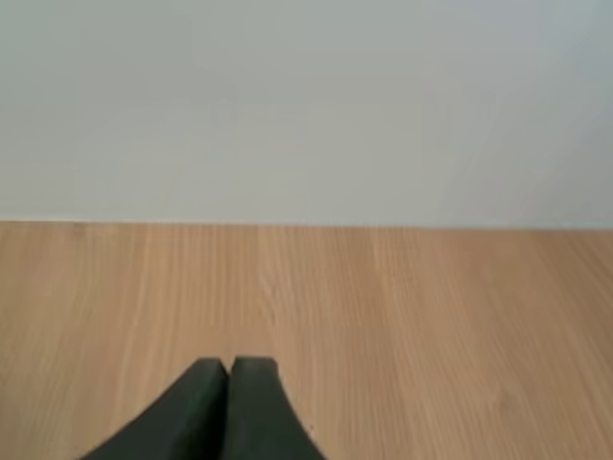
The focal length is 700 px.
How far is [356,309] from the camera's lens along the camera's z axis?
45.4cm

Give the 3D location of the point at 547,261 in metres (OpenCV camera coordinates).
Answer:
(0.175, 0.023, 0.506)

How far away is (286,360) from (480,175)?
203 millimetres

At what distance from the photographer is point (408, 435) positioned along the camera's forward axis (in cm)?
37.9

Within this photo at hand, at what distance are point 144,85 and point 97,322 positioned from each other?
0.154 m

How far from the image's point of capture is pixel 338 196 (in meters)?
0.510

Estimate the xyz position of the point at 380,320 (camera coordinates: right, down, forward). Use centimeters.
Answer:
(4.7, 5.8, 44.8)

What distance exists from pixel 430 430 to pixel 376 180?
0.620 feet

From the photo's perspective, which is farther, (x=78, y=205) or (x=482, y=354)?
(x=78, y=205)

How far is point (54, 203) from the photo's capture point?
19.76 inches

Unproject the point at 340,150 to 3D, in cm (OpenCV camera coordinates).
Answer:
(2.4, -5.6, 48.7)

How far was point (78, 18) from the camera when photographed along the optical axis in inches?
16.52

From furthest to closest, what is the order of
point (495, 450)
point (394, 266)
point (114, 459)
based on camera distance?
point (394, 266), point (495, 450), point (114, 459)

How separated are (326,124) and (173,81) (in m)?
0.106

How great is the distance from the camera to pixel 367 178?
50.2cm

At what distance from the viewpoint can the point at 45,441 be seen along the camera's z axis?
36.3 centimetres

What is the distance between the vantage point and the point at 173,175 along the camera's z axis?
49.2 cm

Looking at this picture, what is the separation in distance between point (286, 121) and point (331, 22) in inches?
2.96

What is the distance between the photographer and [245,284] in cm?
46.7

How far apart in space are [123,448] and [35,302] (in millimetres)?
390

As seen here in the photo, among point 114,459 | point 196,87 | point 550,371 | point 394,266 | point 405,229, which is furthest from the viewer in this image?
point 405,229

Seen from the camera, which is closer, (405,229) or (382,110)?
(382,110)

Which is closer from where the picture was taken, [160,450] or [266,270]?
[160,450]
